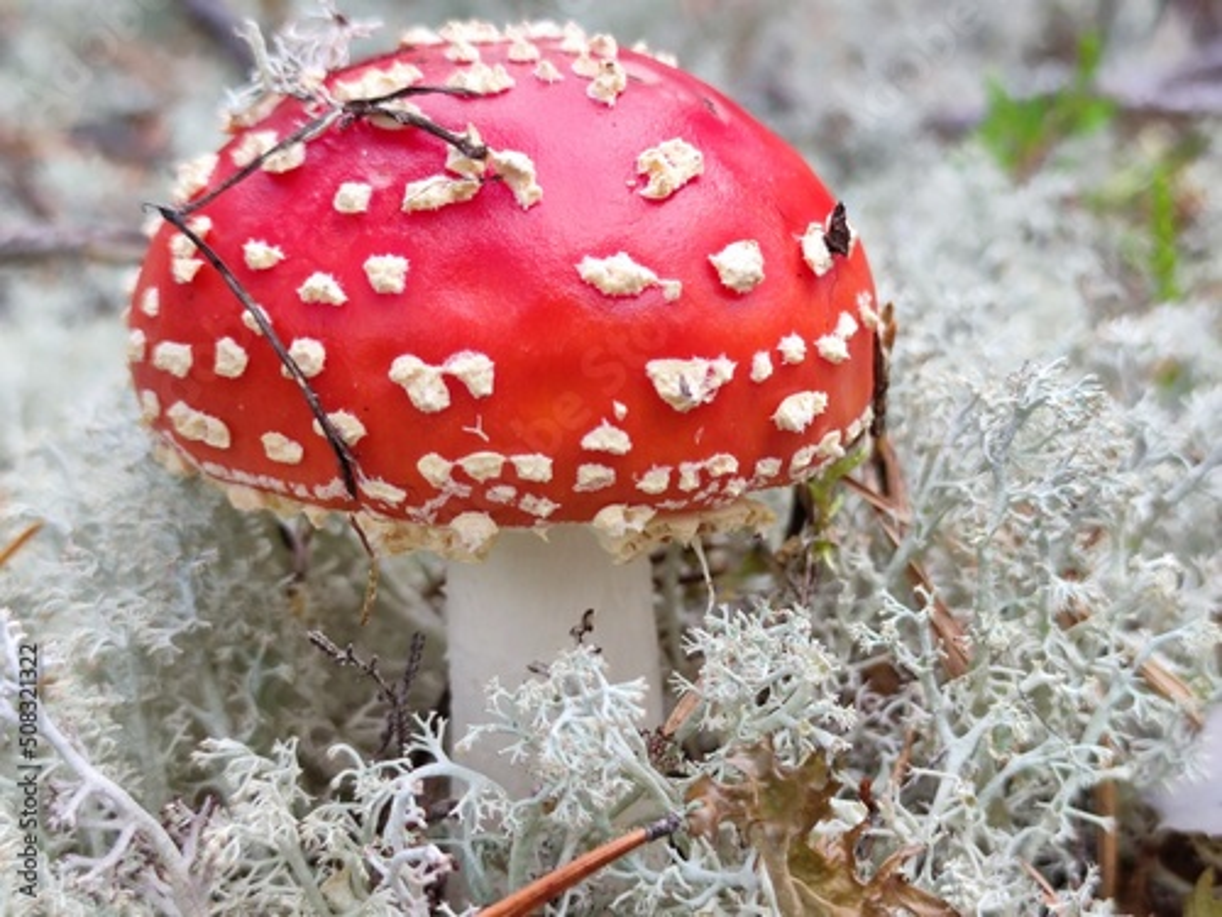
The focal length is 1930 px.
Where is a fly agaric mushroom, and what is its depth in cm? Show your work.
Pixel: (512, 324)
Endpoints: (138, 287), (871, 360)
Size in pixels = √((871 − 138)² + (360 − 287)²) = 737 px
True size ≈ 7.8 cm
Distance from the camera = focal length × true size / size in pixels = 1930 × 7.8 / 737 = 20.4 cm
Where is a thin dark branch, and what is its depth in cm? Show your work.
Pixel: (274, 346)
Endpoints: (162, 206), (358, 497)
Size in pixels = √((358 − 162)² + (497 − 206)²) = 351 px
True size ≈ 3.7 cm
Distance from the camera = focal length × true size / size in pixels = 1930 × 3.7 / 351 = 20.3 cm
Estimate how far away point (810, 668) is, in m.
0.201
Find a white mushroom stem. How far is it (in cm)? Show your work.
Pixel: (541, 627)
Endpoints: (450, 698), (646, 558)
Size in pixels = √((646 − 450)² + (698 − 558)²) = 241 px
True size ≈ 2.9 cm
Distance from the camera = focal length × true size / size in pixels = 1930 × 2.9 / 241 = 23.2 cm
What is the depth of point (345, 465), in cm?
20.1
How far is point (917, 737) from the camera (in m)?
0.231
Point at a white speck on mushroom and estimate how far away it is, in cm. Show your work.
Pixel: (621, 277)
Endpoints: (578, 265), (680, 289)
Size in pixels = √((680 − 578)² + (289 − 265)²) = 105 px
True size ≈ 1.1 cm
Distance from the camera = focal length × true size / size in pixels = 1930 × 1.1 / 105 = 20.2 cm
